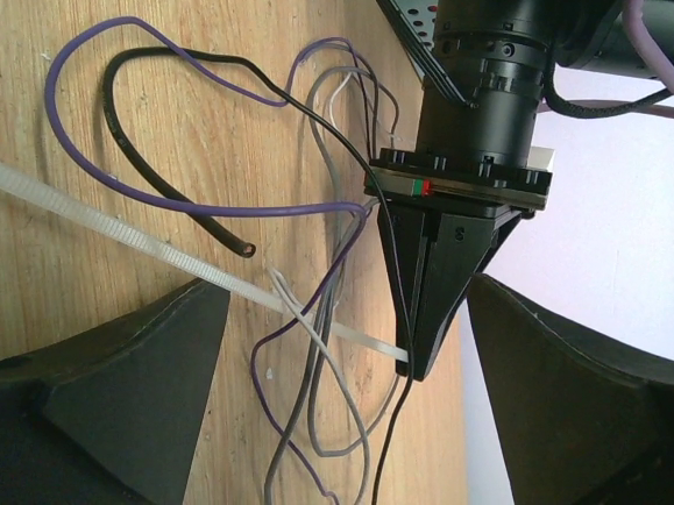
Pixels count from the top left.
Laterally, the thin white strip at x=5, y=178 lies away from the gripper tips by 2.8 in to the left.
